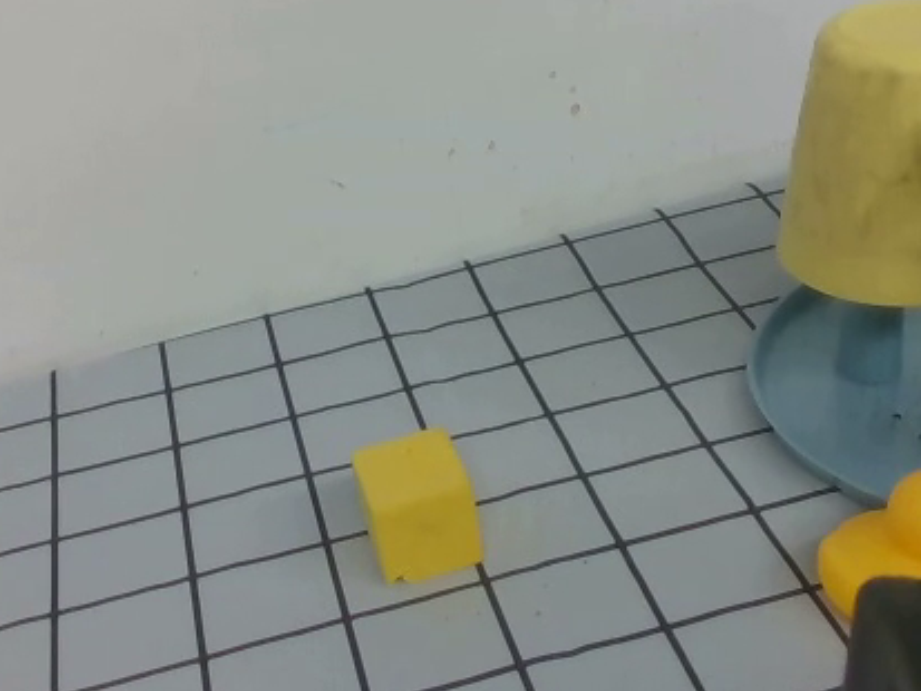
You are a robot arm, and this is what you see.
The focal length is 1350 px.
### How wide is the yellow cube seen at column 418, row 495, so I know how far to open the claw? Tell me briefly.
Approximately 1.4 inches.

### please estimate depth for the yellow cube seen at column 418, row 495
Tell me briefly.
Around 17.7 inches.

